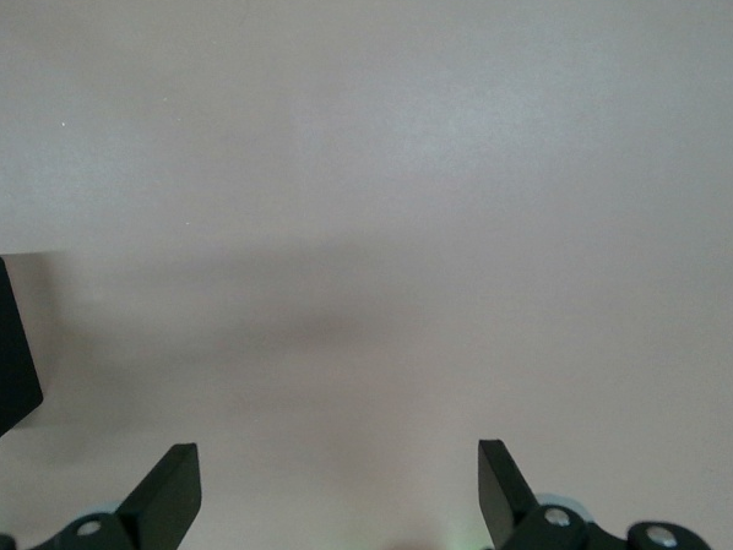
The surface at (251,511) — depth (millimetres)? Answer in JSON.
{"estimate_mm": 711}
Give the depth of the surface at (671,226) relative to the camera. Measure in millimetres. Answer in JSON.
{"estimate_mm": 583}
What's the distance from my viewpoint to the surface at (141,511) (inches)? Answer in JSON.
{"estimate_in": 4.5}
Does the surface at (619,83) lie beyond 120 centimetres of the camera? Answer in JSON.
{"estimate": false}
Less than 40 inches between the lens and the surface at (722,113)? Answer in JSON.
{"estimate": true}
